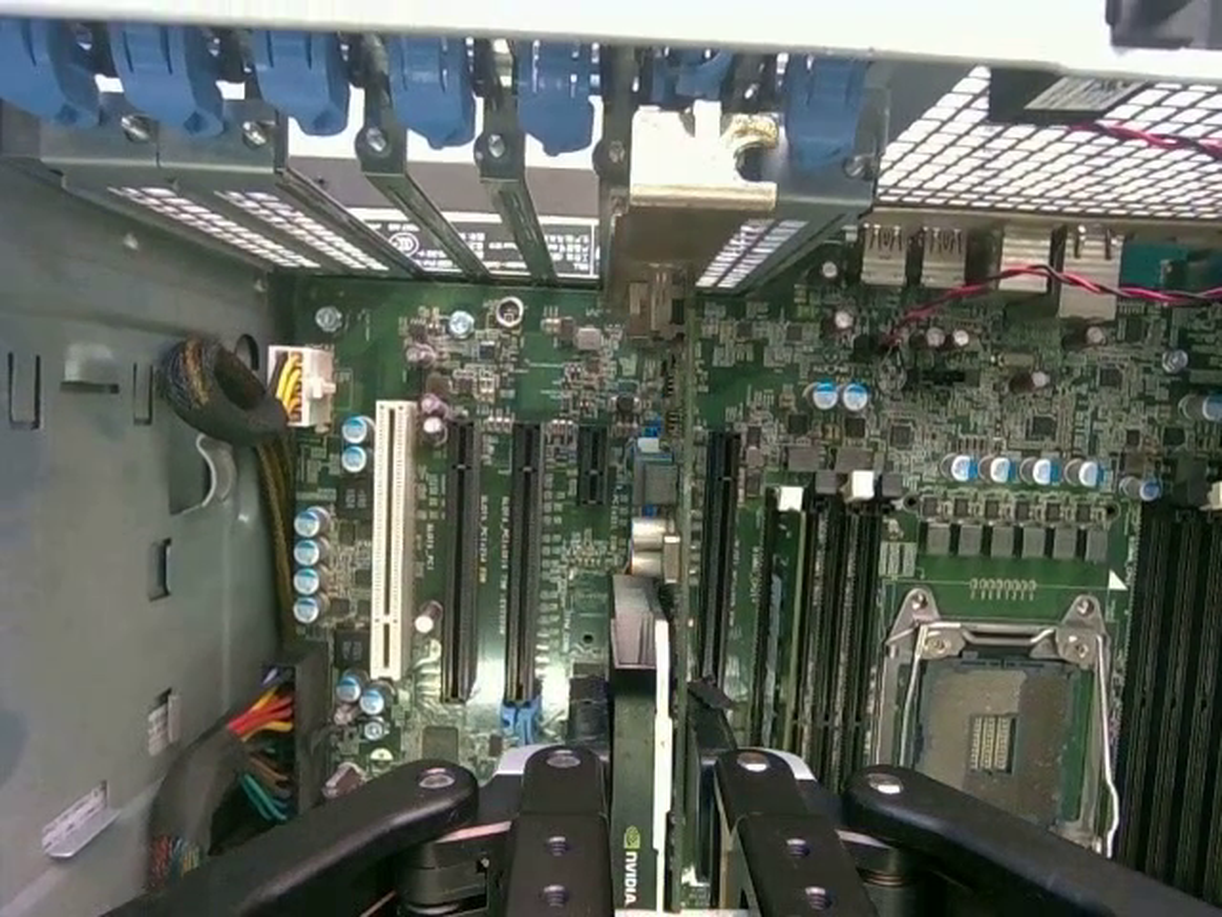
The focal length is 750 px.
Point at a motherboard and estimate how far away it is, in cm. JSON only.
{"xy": [875, 511], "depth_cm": 22.9}
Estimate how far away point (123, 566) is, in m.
0.167
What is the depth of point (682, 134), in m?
0.123
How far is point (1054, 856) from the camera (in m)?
0.080
